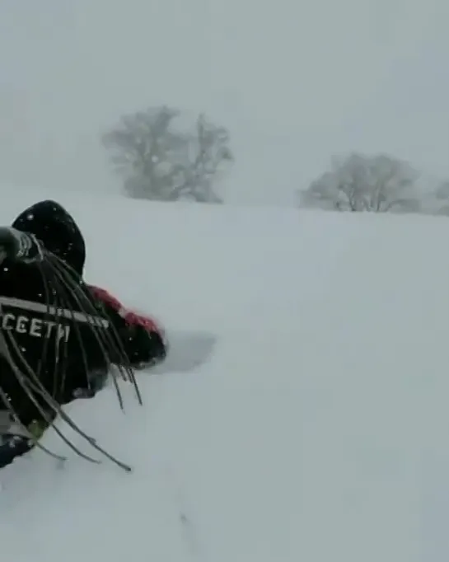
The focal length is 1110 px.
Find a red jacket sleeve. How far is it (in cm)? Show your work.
Position in the image: (133, 332)
Endpoints: (91, 285), (157, 362)
Span in the image = √((157 - 91)² + (362 - 285)²) = 101 px
Actual span ≈ 38.0 cm
Depth = focal length · actual span / span in the image = 1110 · 38.0 / 101 = 417.6 cm
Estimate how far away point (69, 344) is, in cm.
397.3
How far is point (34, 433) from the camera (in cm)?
400.9
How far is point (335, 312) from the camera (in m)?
4.707
